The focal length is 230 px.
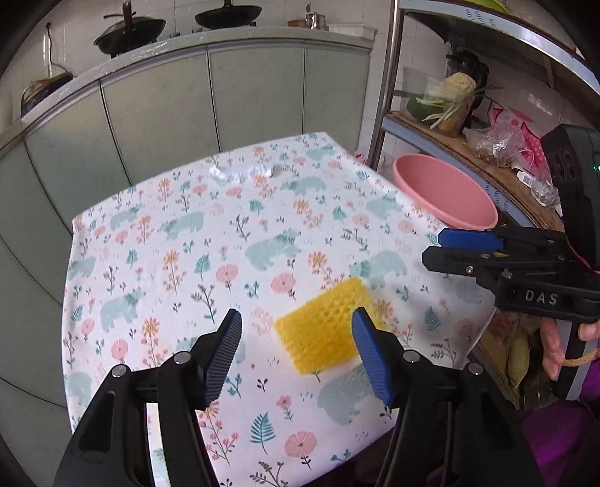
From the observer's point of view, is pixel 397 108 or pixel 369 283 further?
pixel 397 108

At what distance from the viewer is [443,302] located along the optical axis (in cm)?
20.1

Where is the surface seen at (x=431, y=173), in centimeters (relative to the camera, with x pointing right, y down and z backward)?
(29.2, -17.9, -42.8)

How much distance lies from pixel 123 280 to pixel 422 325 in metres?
0.32

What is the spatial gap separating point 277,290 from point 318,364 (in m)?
0.08

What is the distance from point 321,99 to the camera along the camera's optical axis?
89.1cm

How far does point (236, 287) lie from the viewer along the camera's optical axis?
0.21 m

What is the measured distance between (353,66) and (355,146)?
0.49 metres

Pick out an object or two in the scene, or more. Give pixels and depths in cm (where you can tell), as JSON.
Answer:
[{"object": "yellow foam net", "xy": [326, 330]}, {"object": "clear plastic scrap", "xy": [240, 172]}, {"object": "metal shelf post", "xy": [382, 93], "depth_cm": 50.2}, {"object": "table", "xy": [157, 239], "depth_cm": 24.7}]

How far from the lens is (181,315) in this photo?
0.19 m

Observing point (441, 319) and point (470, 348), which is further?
point (441, 319)

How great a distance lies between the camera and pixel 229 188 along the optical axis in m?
0.32

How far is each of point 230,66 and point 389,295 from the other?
88.8 centimetres

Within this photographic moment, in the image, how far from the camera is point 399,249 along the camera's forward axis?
250mm

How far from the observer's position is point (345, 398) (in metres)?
0.14

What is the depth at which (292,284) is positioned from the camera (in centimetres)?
21.7

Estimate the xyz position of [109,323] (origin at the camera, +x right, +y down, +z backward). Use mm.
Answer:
(-195, 71, -171)

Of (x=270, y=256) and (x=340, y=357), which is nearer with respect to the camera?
(x=340, y=357)
